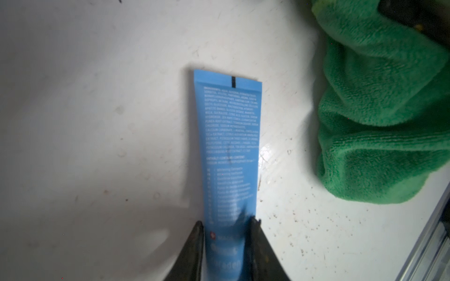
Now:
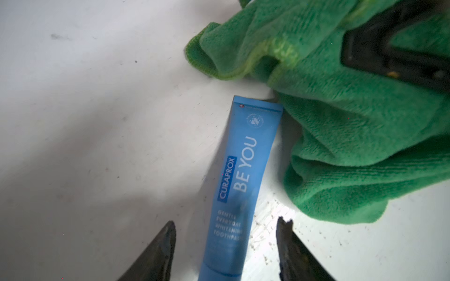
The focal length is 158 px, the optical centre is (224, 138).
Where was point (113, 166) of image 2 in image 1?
[115, 185]
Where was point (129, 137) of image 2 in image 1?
[132, 139]
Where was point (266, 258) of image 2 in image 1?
[301, 249]
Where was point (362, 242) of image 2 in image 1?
[374, 216]
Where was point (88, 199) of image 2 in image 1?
[86, 237]
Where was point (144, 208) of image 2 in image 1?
[171, 231]
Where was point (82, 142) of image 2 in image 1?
[49, 153]
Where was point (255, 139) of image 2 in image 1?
moved
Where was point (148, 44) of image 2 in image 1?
out of view
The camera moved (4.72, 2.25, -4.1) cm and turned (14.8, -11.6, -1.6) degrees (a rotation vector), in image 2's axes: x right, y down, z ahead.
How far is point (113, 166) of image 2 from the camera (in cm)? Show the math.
Match in image 1: (115, 185)
Lens distortion: small
With the camera's turn undone = (115, 185) rotated by (-14.8, 11.6, 1.6) degrees = (146, 223)
Shift in y = 223 - 166 = 57 px
Pixels from centre = 223 - 138 = 85 px
Depth = (focal length × move down - pixels from centre × move ahead) / shift = (158 × 2.25 - 85 × (-4.1)) / 57 = (355.5 - (-348.5)) / 57 = 704 / 57 = 12.4 cm
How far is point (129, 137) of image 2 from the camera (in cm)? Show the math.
Match in image 1: (132, 139)
Lens distortion: small
With the camera's turn undone = (132, 139) rotated by (-14.8, 11.6, 1.6) degrees = (168, 177)
Shift in y = 177 - 137 = 40 px
Pixels from centre = 177 - 138 = 39 px
Depth = (focal length × move down - pixels from centre × move ahead) / shift = (158 × 2.25 - 39 × (-4.1)) / 40 = (355.5 - (-159.9)) / 40 = 515.4 / 40 = 12.9 cm
